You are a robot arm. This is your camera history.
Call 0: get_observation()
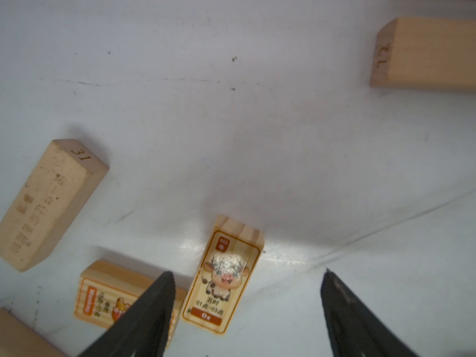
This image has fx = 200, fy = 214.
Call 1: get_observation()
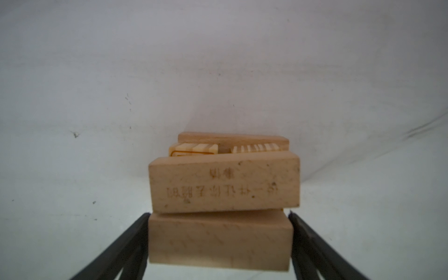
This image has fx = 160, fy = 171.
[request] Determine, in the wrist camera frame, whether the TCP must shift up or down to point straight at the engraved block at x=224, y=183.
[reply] up
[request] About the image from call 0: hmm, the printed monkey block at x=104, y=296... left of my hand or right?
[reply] left
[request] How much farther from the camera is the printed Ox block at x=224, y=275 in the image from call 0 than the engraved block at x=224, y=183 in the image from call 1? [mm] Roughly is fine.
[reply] 32
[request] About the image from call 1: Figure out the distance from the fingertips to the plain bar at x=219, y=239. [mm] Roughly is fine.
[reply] 12
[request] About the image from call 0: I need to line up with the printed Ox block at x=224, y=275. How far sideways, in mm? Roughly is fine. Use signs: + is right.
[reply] -11
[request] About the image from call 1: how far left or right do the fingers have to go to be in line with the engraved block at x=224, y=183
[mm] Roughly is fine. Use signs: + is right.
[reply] 4
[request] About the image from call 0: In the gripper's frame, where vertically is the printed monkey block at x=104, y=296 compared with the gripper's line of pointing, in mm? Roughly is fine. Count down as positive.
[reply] 27
